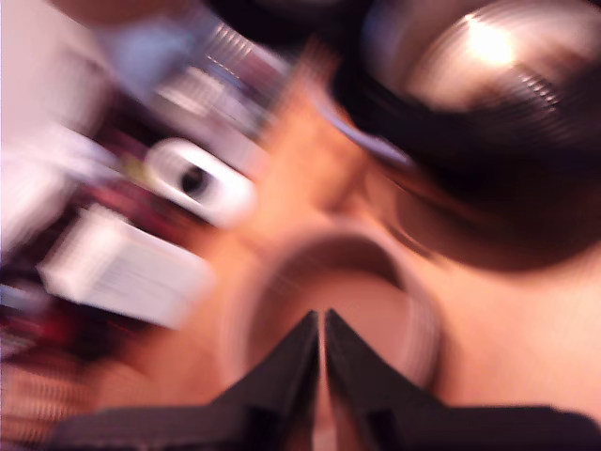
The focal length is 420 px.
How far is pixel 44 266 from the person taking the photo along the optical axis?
16.07 inches

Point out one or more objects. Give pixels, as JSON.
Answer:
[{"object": "cooker", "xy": [470, 123]}, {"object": "pot", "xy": [273, 301]}]
